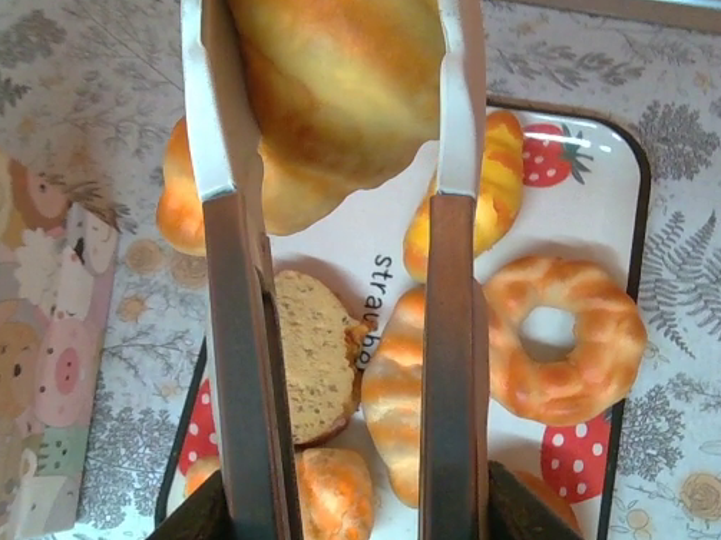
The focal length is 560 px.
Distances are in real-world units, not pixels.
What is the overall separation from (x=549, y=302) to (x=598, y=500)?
0.120 metres

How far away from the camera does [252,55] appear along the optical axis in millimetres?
116

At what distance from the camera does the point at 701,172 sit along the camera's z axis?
393mm

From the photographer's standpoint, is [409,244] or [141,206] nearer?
[409,244]

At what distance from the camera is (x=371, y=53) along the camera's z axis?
0.363 feet

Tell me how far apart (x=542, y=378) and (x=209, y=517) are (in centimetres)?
28.9

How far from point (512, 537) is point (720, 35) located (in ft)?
1.572

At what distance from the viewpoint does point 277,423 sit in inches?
3.19

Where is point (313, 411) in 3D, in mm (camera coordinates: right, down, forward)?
(-29, 87, 337)

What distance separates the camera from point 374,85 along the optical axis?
11.2 cm

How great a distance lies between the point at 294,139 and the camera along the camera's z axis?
0.396 ft

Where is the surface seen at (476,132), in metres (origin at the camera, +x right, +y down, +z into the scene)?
(0.019, -0.023, 0.095)

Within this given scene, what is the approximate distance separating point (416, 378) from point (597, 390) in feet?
0.341

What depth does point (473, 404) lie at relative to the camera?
0.261 ft

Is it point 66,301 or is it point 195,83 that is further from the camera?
point 66,301

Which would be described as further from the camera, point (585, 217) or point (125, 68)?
point (125, 68)

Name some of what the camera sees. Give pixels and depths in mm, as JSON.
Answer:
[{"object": "golden croissant", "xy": [328, 70], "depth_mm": 112}, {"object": "strawberry tray", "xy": [608, 171], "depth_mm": 391}]

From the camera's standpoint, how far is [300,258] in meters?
0.392
